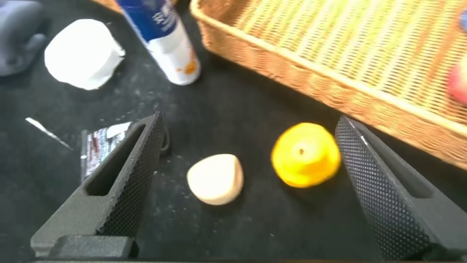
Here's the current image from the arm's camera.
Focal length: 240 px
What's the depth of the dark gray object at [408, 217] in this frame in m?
Around 0.073 metres.
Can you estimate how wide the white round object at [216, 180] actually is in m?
Around 0.061 metres.
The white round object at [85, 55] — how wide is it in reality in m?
Around 0.102 metres.
